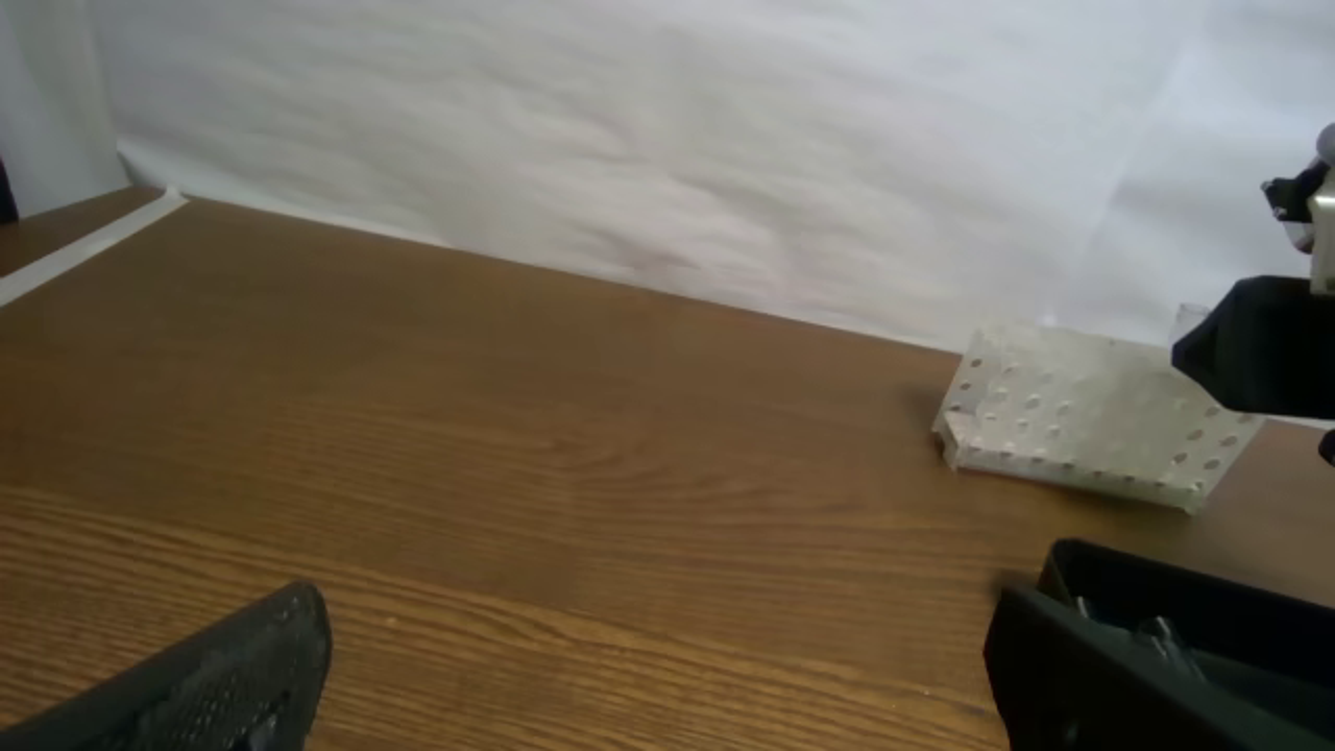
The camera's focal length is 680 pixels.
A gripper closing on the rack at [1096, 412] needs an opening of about 10.4 cm.
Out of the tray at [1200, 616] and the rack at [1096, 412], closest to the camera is the tray.
